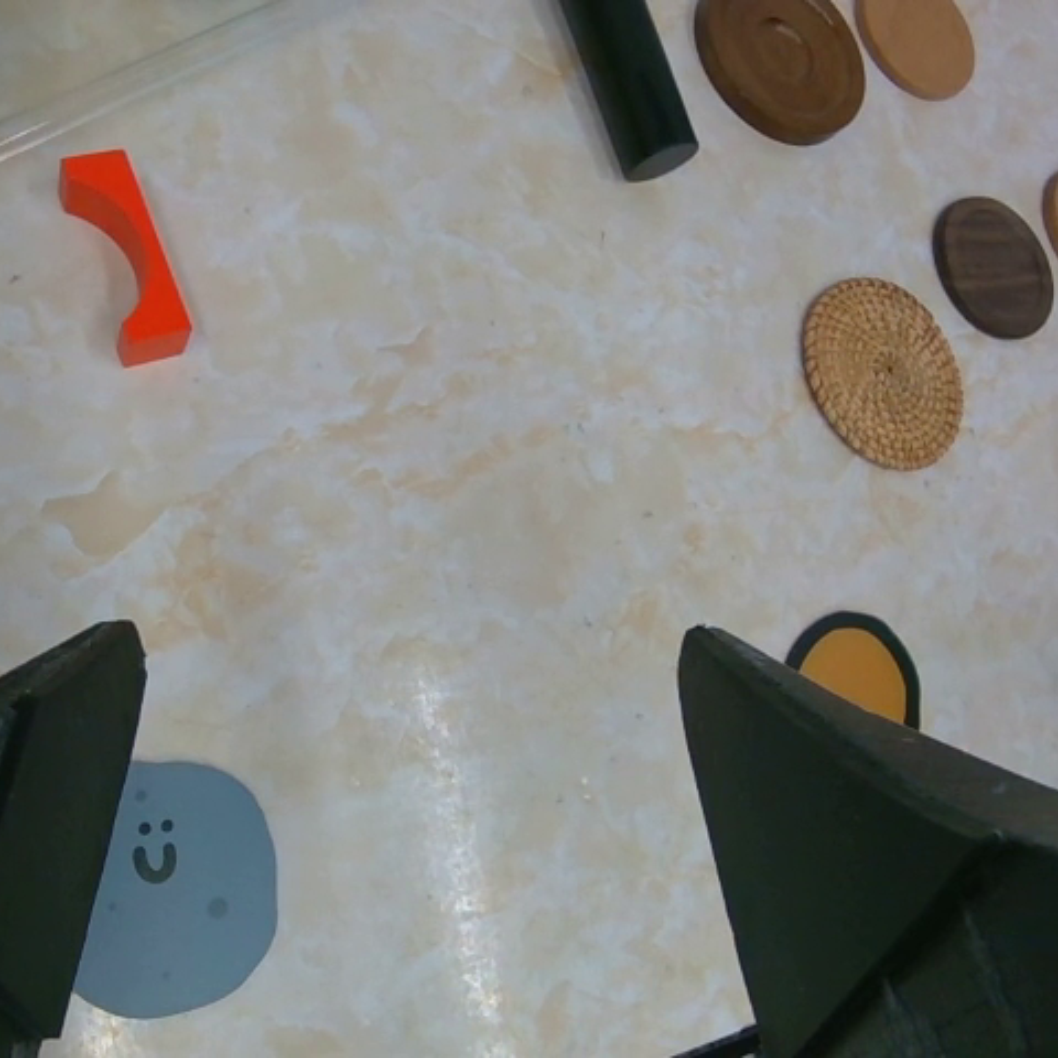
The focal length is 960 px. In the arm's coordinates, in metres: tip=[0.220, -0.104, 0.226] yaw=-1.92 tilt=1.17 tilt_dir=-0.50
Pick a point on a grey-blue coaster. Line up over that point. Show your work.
Grey-blue coaster: pixel (184, 920)
Spot straight below the gripper: (198, 734)
Offset right in the image ≈ -0.001 m
Offset up in the image ≈ -0.063 m
Image right, in the arm's axes = (cos(yaw), sin(yaw)) = (cos(-1.92), sin(-1.92)) = (-0.342, -0.940)
Image up, in the arm's axes = (-sin(yaw), cos(yaw)) = (0.940, -0.342)
Move = offset right · image right + offset up · image up = -0.001 · (-0.342, -0.940) + (-0.063) · (0.940, -0.342) = (-0.059, 0.022) m
Target = tip + move = (0.220, -0.104) + (-0.059, 0.022) = (0.161, -0.082) m
Distance to move = √((-0.059)² + 0.022²) = 0.063 m
Lined up already (within 0.02 m)? 0.063 ≥ 0.02, so no
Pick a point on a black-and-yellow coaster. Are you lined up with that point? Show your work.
Black-and-yellow coaster: pixel (851, 655)
Spot straight below the gripper: (198, 734)
Offset right in the image ≈ 0.308 m
Offset up in the image ≈ 0.044 m
Image right, in the arm's axes = (cos(yaw), sin(yaw)) = (cos(-1.92), sin(-1.92)) = (-0.342, -0.940)
Image up, in the arm's axes = (-sin(yaw), cos(yaw)) = (0.940, -0.342)
Move = offset right · image right + offset up · image up = 0.308 · (-0.342, -0.940) + 0.044 · (0.940, -0.342) = (-0.064, -0.305) m
Target = tip + move = (0.220, -0.104) + (-0.064, -0.305) = (0.156, -0.409) m
Distance to move = √((-0.064)² + (-0.305)²) = 0.312 m
Lined up (within 0.02 m)? 0.312 ≥ 0.02, so no
